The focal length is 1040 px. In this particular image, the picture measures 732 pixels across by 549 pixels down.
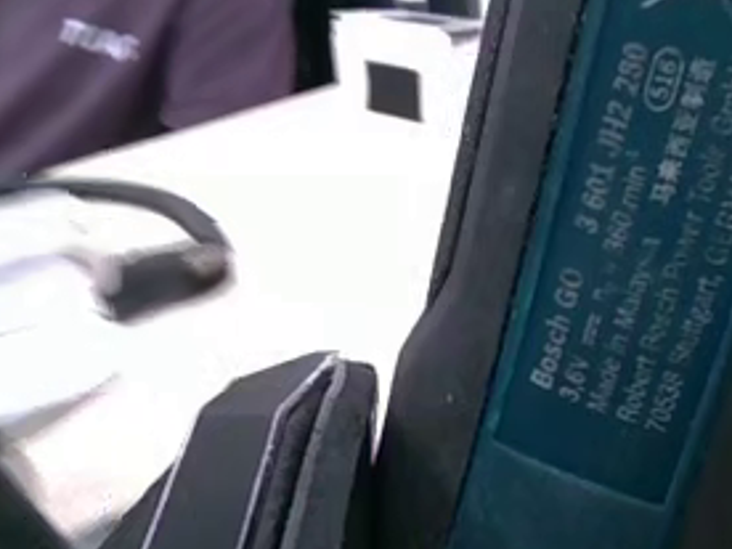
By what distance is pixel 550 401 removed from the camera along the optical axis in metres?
0.069

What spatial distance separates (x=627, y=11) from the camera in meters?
0.062

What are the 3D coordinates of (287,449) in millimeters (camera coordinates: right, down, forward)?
(-5, 12, 72)

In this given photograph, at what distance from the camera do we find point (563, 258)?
6.7 centimetres

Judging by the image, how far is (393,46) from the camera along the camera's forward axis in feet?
2.719

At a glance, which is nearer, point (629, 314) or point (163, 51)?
point (629, 314)

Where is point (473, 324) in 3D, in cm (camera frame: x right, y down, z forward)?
(0.7, 0.3, 7.1)

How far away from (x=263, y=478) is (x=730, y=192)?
34 millimetres

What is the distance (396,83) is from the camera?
0.837 metres

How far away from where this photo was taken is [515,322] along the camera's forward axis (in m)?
0.069

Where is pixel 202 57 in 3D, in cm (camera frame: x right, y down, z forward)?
(-14.8, -19.9, 98.4)

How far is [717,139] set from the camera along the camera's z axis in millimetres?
61

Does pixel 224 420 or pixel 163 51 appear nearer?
pixel 224 420

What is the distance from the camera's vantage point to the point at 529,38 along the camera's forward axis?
0.065 metres

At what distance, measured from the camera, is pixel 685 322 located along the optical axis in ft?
0.209

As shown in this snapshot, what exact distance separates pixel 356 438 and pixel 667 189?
0.094 feet

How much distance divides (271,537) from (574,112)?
3.2 centimetres

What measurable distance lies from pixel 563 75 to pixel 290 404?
0.031 meters

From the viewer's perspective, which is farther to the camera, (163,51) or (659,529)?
(163,51)

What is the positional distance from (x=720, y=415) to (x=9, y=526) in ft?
0.393
